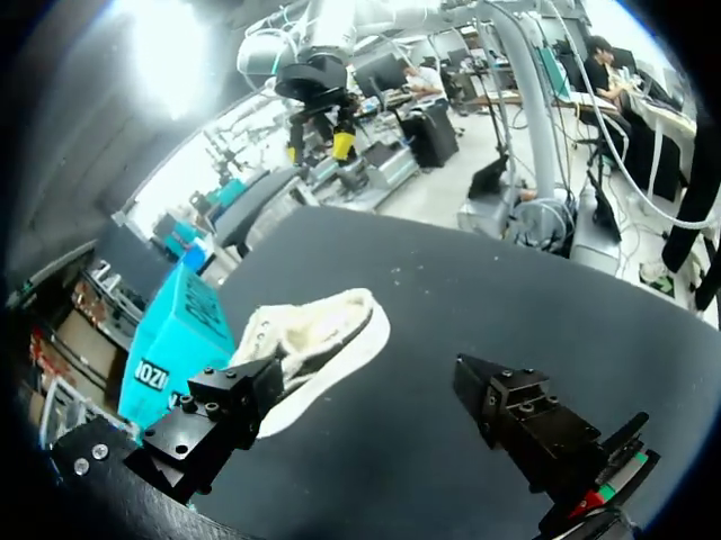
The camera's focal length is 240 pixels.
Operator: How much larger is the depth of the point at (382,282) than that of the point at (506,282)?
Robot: 95 millimeters.
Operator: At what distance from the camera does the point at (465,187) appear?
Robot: 1650 millimeters.
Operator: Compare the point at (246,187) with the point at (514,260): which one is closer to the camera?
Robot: The point at (514,260).
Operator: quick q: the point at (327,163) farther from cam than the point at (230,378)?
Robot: Yes.
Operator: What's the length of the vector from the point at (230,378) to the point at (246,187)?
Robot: 2839 millimeters.
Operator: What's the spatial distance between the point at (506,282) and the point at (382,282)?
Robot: 169 millimeters.
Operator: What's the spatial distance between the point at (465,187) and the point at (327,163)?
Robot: 2054 millimeters.
